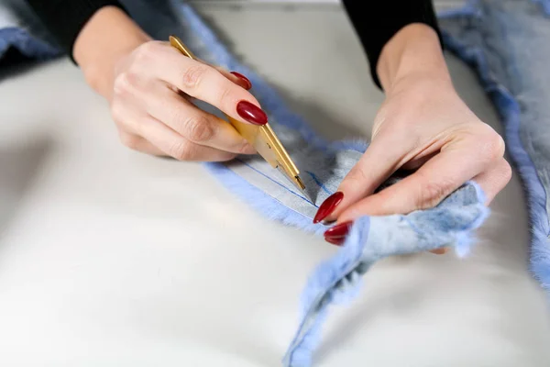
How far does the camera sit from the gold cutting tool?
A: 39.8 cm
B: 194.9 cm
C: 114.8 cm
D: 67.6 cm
A: 39.8 cm
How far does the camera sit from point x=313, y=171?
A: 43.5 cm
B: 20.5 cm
A: 43.5 cm
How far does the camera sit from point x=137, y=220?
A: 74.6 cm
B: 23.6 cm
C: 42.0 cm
C: 42.0 cm
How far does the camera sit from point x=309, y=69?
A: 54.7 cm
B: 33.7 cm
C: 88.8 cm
A: 54.7 cm
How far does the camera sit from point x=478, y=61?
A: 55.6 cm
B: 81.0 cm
A: 55.6 cm
